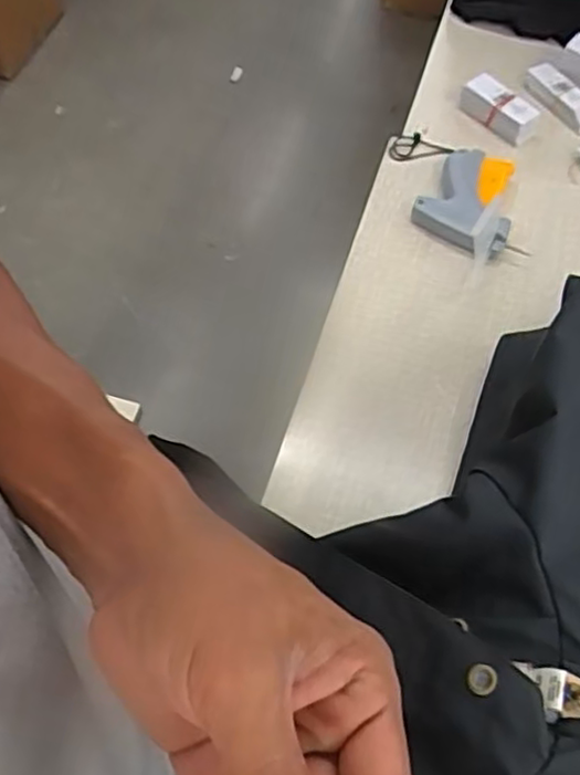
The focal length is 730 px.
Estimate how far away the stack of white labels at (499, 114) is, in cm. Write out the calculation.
Opposite edges: (464, 84), (533, 131)
True span: about 8.9 cm
Span in pixels = sqrt((533 - 464)^2 + (131 - 84)^2) = 83 px
Distance = focal length * true span / span in pixels = 730 * 8.9 / 83 = 78.3 cm
